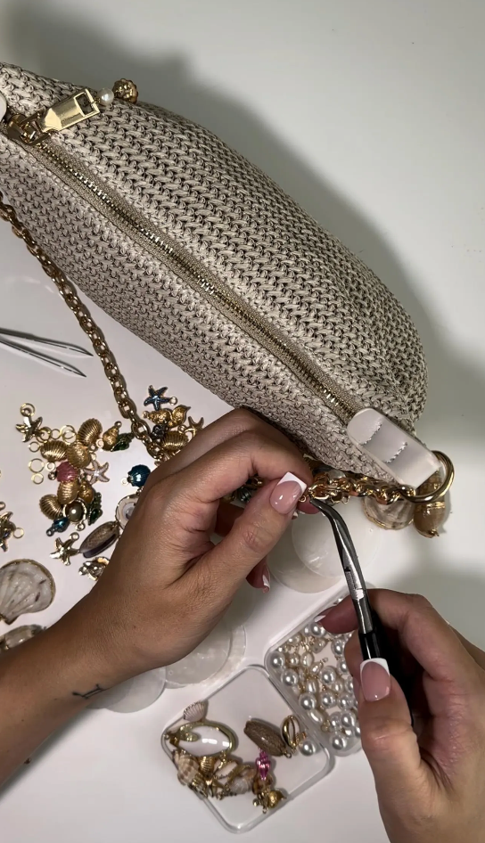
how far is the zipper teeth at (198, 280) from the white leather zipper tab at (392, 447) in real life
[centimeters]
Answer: 10.1cm
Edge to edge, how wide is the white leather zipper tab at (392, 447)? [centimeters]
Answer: 1.7cm
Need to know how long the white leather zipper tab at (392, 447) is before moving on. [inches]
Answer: 1.5in
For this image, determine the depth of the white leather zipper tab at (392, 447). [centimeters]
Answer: 28.5cm
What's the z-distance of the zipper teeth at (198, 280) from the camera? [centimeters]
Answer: 29.6cm
